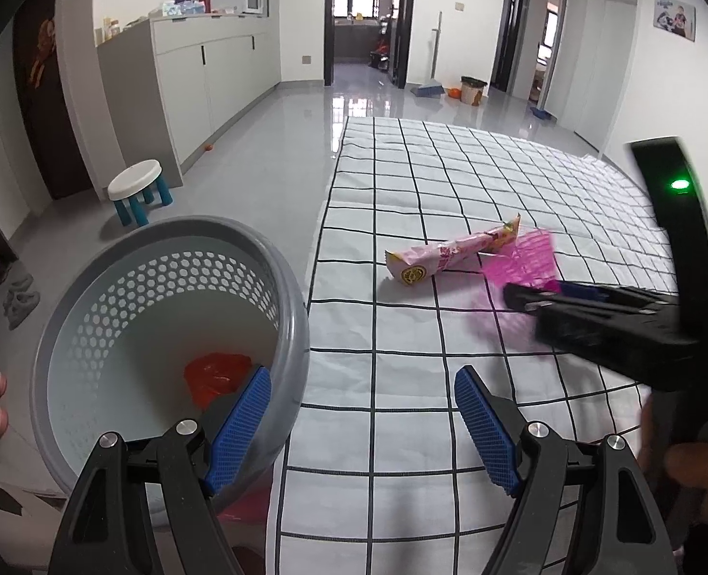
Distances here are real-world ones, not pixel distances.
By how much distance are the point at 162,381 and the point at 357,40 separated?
4.759m

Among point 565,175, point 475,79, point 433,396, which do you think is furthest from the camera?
point 475,79

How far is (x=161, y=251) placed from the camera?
0.259m

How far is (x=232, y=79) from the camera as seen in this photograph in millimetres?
1471

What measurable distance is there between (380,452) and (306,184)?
1.187m

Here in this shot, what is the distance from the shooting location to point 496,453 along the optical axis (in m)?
0.069

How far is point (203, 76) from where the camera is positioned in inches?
44.42

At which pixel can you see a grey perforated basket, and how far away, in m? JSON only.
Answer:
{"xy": [293, 316], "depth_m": 0.179}

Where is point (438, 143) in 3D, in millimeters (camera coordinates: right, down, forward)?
(136, -235, 428)

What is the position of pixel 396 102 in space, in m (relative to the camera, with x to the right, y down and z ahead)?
(0.345, -1.568, 2.151)

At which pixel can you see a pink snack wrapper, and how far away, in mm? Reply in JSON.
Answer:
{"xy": [450, 254], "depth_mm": 212}

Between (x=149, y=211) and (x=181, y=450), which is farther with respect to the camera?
(x=149, y=211)

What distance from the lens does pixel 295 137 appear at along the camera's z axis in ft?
5.072

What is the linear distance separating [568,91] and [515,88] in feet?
4.327

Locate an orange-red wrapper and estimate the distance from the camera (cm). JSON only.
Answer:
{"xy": [217, 376], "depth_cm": 33.7}

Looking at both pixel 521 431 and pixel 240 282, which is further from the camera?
pixel 240 282

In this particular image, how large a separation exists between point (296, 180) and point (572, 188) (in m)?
1.073

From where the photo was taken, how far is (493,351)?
0.626ft

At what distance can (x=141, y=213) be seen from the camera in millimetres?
950

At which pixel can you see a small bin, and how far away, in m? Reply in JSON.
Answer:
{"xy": [473, 90], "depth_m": 2.212}

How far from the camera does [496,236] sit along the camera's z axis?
0.215 m
